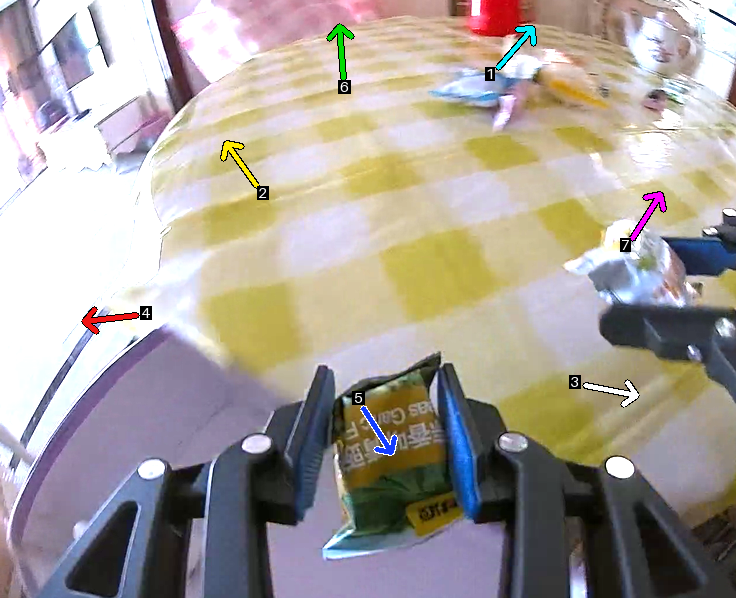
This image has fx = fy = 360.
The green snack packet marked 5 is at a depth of 92mm.
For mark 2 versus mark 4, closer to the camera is mark 2.
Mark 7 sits 240mm from the camera.
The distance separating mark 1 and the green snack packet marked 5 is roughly 1182mm.
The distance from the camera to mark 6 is 1068mm.
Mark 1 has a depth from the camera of 764mm.
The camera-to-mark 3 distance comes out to 143mm.
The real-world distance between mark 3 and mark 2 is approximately 441mm.
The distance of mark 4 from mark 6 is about 1712mm.
